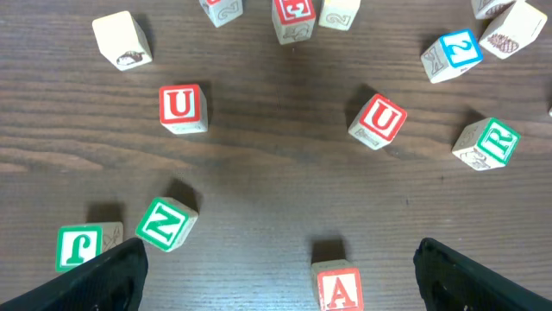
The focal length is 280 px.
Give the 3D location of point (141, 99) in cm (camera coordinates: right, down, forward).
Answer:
(-11.9, -4.9, 24.1)

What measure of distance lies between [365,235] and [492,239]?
109 millimetres

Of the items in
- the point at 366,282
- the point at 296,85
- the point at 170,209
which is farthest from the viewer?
the point at 296,85

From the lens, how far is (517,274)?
0.231 metres

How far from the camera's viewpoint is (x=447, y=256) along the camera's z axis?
3.12 inches

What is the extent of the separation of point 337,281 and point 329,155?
0.099 metres

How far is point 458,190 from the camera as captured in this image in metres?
0.240

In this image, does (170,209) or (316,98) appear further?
(316,98)

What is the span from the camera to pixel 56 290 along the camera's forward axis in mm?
61

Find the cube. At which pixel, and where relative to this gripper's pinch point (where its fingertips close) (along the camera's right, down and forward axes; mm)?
(457, 52), offset (148, -119, 133)

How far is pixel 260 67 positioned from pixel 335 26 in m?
0.080

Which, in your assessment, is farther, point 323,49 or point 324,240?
point 323,49

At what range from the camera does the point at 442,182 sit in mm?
241

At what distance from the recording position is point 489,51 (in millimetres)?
264

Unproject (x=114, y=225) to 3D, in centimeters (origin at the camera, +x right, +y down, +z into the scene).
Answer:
(-12.4, 5.3, 21.0)

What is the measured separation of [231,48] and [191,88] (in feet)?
0.211

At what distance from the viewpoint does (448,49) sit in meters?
0.228

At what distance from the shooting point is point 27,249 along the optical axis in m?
0.218
